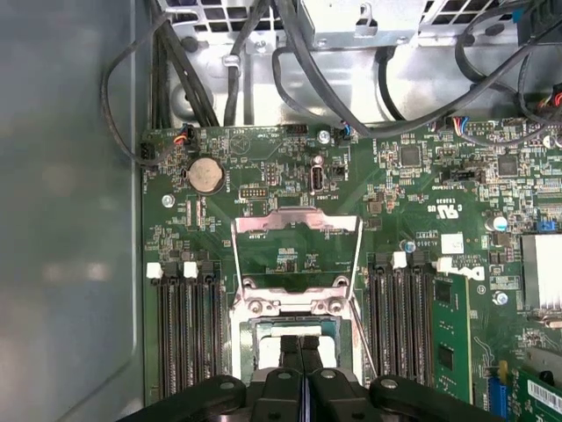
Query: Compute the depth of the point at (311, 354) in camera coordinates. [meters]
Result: 0.136
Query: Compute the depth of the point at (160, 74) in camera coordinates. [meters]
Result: 0.226
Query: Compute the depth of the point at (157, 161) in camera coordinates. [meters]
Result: 0.195
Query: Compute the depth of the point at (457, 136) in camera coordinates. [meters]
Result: 0.209
